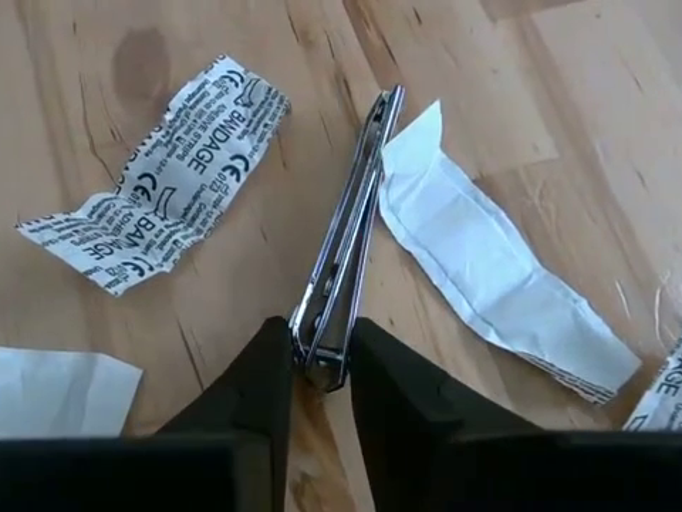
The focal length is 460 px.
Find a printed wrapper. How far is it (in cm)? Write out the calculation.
Position in the image: (165, 179)
Endpoints: (137, 146), (210, 233)
Size in pixels = √((210 − 137)² + (233 − 146)²) = 114 px
Real size ≈ 2.9 cm
Depth = focal length × real size ÷ size in pixels = 460 × 2.9 ÷ 114 = 11.7 cm
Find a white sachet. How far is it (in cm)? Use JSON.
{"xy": [492, 270], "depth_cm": 11.7}
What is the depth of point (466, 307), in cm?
11.4
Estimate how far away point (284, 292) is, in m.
0.115
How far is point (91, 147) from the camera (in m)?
0.124
